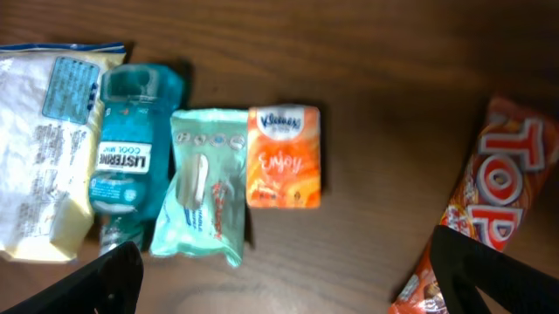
(1) please estimate depth for the point at [61, 286]
Answer in millimeters.
Solution: 65 mm
(2) Going by depth from the camera, is the point at [483, 236] the nearer one relative to the point at [362, 149]?
Solution: yes
(3) camera to the tissue pack @ [284, 157] distance pls
Answer in millimeters.
Solution: 204 mm
(4) What is the distance between the point at [524, 180] and the tissue pack @ [284, 157], measured point to point? Answer in millimeters.
Solution: 154 mm
(5) The point at [524, 180] — depth? Answer in millimeters.
Solution: 178 mm
(6) Report the depth value at the point at [206, 253]. Answer in millimeters.
Solution: 222 mm
(7) how far is the point at [362, 149] from the point at [483, 236] in real life
Answer in millimeters.
Solution: 96 mm
(8) Let me know the depth of the point at [538, 131]. Answer in millimeters.
Solution: 180 mm
